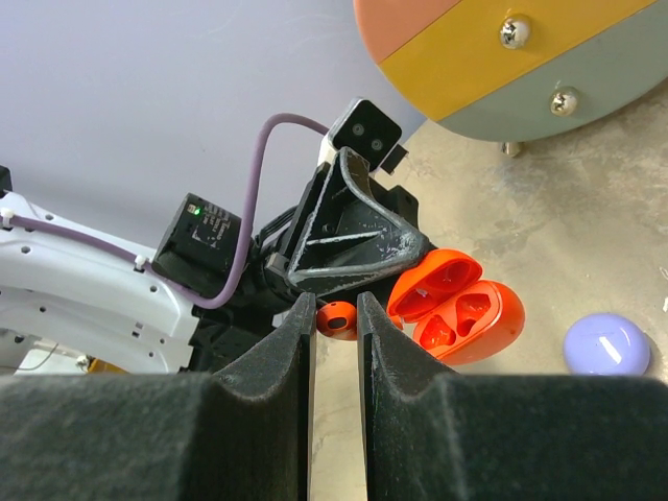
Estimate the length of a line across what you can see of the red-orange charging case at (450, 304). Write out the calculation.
True size: about 5.1 cm
Edge pixels: (408, 270), (502, 347)
Size in pixels = sqrt((502 - 408)^2 + (347 - 270)^2) = 122 px
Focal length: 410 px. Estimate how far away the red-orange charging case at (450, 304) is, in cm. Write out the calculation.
Distance from the camera = focal length * true size / size in pixels = 410 * 5.1 / 122 = 17.1 cm
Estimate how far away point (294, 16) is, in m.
0.537
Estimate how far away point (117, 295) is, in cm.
32.9
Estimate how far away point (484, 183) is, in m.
0.445
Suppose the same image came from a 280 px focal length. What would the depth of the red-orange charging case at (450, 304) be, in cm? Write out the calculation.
Distance from the camera = focal length * true size / size in pixels = 280 * 5.1 / 122 = 11.7 cm
